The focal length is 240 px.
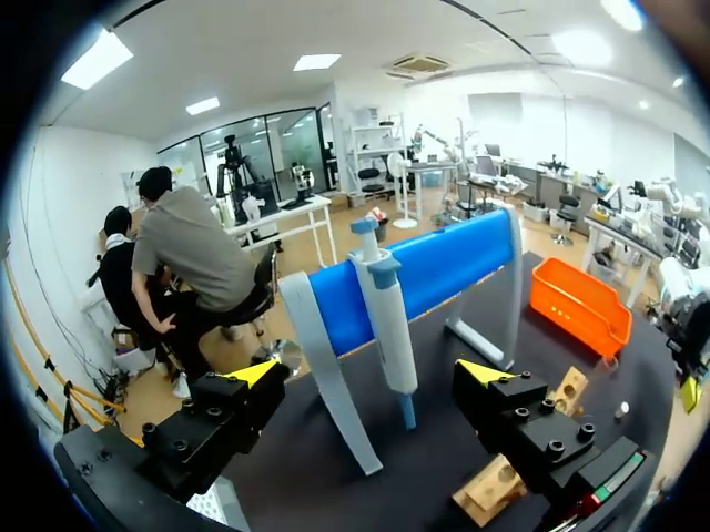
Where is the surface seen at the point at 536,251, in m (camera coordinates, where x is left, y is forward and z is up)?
(-1.907, 2.150, 0.300)

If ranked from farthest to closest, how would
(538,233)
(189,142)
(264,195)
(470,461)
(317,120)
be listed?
(317,120) > (189,142) > (538,233) > (264,195) > (470,461)

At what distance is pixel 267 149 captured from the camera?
14.636 feet

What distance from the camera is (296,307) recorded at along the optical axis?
0.154m

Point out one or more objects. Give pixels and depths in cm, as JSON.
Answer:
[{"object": "pipette", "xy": [388, 321], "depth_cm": 16.3}, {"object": "blue stand", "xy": [455, 262], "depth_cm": 22.5}]

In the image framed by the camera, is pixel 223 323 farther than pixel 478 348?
Yes

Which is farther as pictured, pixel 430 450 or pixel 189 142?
pixel 189 142

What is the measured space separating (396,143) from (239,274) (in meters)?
4.464

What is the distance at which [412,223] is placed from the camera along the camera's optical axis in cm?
301.9

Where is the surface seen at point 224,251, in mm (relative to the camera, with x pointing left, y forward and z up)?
(671, 962, 126)

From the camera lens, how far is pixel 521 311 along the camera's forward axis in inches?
18.20

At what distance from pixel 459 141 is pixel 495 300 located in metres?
2.927

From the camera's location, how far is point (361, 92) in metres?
3.585

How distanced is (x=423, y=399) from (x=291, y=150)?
5.741 metres

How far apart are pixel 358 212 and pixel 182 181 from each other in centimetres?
411.3

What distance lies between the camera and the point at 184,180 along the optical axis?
372.5 cm

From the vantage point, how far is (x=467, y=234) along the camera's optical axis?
228 mm

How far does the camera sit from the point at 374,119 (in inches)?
147.12
